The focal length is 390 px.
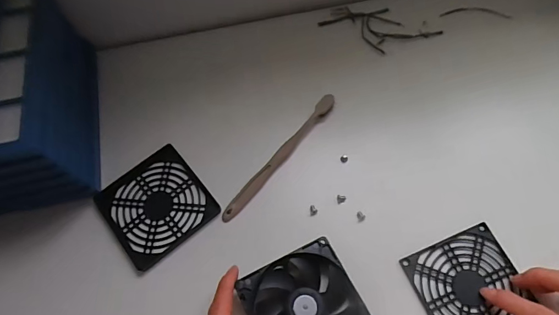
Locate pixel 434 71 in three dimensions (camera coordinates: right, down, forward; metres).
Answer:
(0.182, -0.101, 0.455)

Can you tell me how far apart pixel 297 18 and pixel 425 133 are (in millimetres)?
209

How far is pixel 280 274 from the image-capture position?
1.174 feet

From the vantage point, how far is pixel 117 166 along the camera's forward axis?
418 millimetres

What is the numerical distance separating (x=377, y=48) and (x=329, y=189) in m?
0.19

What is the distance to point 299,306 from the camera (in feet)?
1.08

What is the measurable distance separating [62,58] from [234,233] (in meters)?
0.25

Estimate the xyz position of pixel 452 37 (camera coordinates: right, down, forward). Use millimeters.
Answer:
(207, -144, 465)

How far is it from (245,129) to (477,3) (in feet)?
1.08

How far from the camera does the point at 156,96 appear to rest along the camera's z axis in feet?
1.47

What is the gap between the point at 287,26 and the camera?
0.48 metres

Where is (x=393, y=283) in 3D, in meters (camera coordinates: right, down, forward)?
(0.104, 0.115, 0.355)

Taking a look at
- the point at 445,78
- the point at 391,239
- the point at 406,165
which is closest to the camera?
the point at 391,239

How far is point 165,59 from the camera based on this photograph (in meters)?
0.46

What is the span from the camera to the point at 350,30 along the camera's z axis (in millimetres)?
472

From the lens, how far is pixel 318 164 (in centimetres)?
40.6

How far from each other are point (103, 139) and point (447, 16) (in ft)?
1.41

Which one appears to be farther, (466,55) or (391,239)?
(466,55)

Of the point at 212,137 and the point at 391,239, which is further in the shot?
the point at 212,137

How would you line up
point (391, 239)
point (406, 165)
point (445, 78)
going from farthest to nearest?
1. point (445, 78)
2. point (406, 165)
3. point (391, 239)

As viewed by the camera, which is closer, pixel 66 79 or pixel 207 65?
pixel 66 79

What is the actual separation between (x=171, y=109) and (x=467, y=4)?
0.38 m

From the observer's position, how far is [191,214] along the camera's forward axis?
0.40 m
